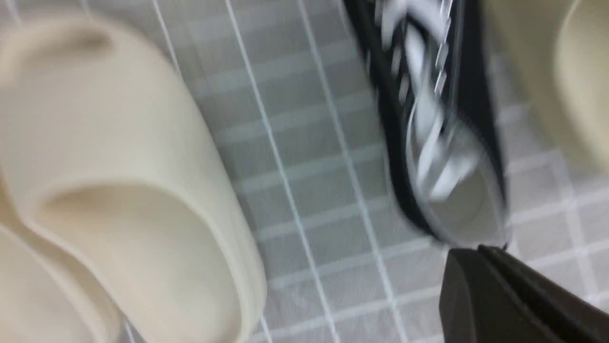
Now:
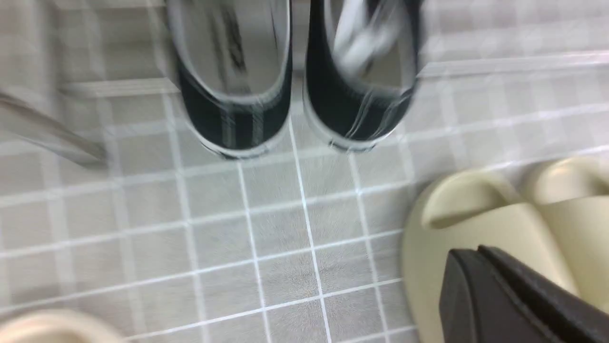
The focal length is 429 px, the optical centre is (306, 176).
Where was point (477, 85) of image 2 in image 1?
out of view
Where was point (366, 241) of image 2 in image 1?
out of view
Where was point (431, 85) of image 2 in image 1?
out of view
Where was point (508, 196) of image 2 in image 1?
out of view
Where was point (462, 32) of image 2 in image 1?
out of view
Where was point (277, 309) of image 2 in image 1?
out of view
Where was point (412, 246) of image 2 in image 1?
out of view
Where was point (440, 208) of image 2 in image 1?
out of view
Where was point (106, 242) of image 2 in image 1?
out of view
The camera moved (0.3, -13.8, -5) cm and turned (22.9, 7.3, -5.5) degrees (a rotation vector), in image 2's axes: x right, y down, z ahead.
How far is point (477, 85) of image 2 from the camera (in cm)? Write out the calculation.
In image 1: out of view, so can't triangulate
Depth by eye: about 40.0 cm
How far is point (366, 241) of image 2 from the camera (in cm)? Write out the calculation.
In image 1: out of view, so can't triangulate
Depth by eye: about 36.9 cm
